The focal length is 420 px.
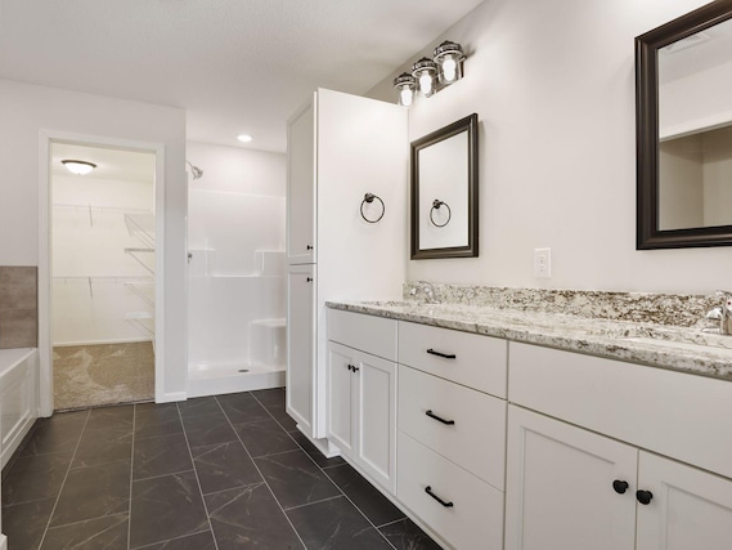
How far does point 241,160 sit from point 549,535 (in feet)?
14.3

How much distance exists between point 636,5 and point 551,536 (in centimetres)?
167

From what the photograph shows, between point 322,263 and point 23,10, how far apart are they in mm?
1972

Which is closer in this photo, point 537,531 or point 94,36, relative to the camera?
point 537,531

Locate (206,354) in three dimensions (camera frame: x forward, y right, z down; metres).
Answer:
(4.16, -1.59, 0.80)

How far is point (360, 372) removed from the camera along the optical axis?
1.97 m

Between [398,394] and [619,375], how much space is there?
0.93m

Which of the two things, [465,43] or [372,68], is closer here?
[465,43]

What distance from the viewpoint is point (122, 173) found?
552 cm

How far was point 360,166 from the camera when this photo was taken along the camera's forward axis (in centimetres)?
238

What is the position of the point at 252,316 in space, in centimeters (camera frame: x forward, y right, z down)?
(432, -117, 43)

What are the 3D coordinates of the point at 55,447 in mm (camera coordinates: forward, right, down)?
(2481, -1842, 1024)

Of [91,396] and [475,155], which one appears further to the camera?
[91,396]

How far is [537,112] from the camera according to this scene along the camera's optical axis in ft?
5.72

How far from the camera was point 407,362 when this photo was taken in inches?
65.3

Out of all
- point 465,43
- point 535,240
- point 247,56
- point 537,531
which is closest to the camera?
point 537,531

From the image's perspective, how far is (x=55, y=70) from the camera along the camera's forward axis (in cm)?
277

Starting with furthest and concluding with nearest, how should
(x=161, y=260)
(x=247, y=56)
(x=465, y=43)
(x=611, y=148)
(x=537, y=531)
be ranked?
1. (x=161, y=260)
2. (x=247, y=56)
3. (x=465, y=43)
4. (x=611, y=148)
5. (x=537, y=531)

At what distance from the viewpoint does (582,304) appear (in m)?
1.53

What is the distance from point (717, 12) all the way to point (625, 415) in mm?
1174

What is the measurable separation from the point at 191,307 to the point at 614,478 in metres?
3.89

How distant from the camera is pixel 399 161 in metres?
2.49

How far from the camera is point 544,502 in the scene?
110 centimetres
